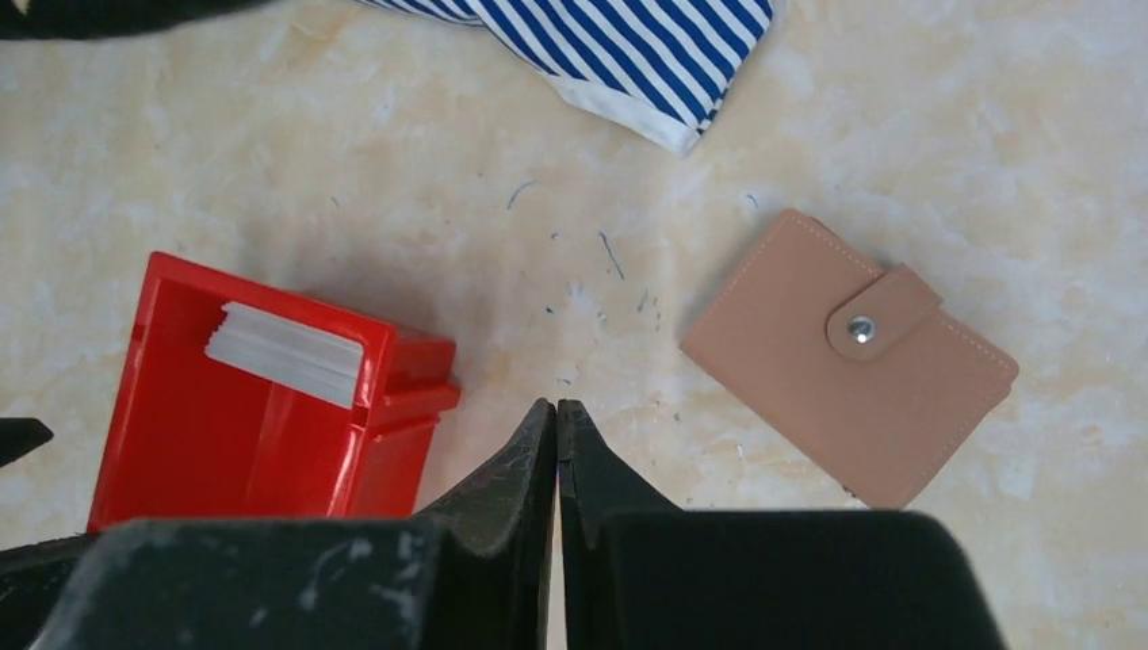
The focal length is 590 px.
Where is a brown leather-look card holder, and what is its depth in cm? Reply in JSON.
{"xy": [826, 337], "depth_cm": 22.7}
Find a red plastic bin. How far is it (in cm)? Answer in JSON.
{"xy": [229, 446], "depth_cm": 29.6}
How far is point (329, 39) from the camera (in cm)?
31.1
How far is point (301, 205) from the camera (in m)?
0.314
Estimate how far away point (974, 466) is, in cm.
23.2
